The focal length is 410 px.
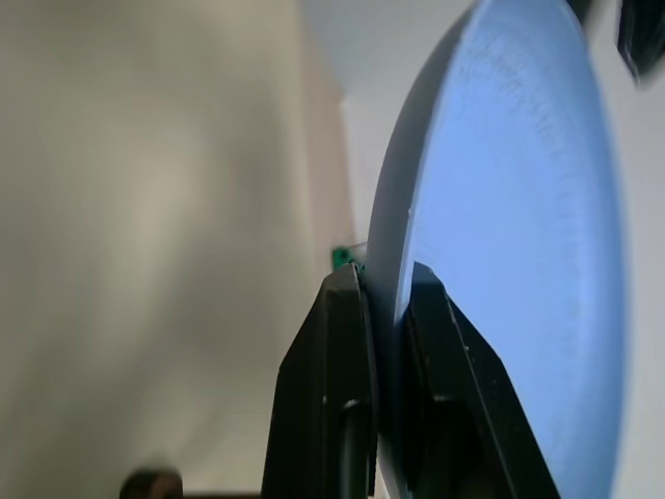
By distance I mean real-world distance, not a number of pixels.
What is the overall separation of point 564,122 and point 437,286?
0.153 metres

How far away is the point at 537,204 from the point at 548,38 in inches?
2.58

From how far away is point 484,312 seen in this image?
144mm

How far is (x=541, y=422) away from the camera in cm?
17.1

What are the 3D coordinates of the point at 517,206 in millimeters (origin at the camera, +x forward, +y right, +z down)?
(165, 77, -17)

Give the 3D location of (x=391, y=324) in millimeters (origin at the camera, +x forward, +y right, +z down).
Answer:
(70, 11, 13)

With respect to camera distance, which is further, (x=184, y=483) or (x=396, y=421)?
(x=184, y=483)

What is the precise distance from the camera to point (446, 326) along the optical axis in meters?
0.067

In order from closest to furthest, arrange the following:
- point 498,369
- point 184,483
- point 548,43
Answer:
point 498,369
point 548,43
point 184,483

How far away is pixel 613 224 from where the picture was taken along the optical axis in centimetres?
21.6

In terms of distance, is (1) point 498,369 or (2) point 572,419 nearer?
(1) point 498,369

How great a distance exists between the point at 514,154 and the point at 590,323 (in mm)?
105

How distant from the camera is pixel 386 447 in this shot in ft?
0.228

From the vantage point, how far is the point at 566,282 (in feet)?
0.647

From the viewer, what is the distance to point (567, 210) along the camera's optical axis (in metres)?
0.197

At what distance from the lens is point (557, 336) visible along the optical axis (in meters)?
0.190

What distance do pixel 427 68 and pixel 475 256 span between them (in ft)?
0.235

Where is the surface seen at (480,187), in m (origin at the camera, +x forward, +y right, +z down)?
(0.143, 0.053, -0.021)

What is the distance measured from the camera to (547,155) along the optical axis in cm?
18.1

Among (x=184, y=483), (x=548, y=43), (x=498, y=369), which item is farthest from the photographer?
(x=184, y=483)

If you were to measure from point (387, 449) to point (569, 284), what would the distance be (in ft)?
0.557

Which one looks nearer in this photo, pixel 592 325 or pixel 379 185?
pixel 379 185

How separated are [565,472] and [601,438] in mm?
36
